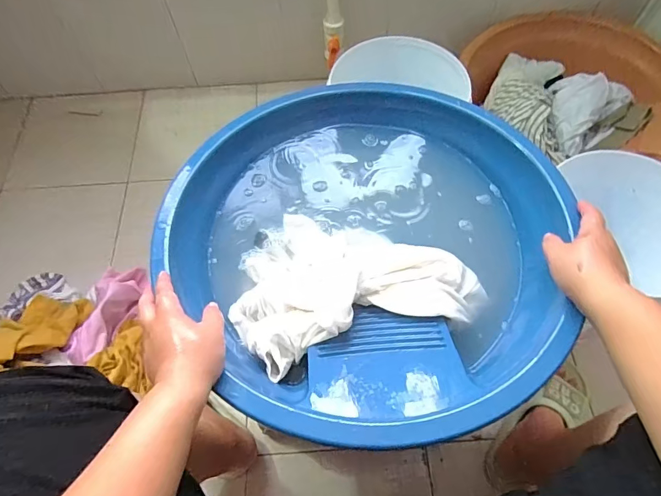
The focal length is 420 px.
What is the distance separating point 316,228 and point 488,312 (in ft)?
0.801

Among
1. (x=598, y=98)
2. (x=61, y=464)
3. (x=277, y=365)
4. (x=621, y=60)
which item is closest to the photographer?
(x=61, y=464)

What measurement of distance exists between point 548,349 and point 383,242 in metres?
0.237

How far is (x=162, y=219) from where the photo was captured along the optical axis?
1.674 ft

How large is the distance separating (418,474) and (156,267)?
544mm

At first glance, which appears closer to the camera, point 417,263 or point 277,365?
point 277,365

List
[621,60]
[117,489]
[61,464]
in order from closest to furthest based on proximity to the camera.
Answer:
1. [117,489]
2. [61,464]
3. [621,60]

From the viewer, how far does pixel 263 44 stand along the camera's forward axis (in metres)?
1.040

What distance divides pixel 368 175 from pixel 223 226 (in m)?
0.215

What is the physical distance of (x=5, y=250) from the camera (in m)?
0.925

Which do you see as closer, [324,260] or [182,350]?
[182,350]

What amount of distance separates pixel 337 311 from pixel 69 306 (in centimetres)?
59.5

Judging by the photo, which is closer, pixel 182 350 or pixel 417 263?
pixel 182 350

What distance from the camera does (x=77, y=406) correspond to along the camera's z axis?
0.394m

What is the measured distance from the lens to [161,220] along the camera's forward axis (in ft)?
1.676

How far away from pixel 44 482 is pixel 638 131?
113.1 centimetres

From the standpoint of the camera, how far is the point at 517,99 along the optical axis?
875 mm

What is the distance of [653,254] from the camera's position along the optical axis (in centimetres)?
71.4

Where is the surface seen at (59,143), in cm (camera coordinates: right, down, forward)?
(-66.1, -25.4, 102.8)

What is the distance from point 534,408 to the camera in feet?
2.231

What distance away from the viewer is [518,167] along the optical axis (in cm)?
56.0

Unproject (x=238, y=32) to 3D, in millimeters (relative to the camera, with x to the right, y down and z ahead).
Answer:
(-224, -523, 1026)

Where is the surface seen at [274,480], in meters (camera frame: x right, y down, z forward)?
(-0.095, 0.393, 0.712)
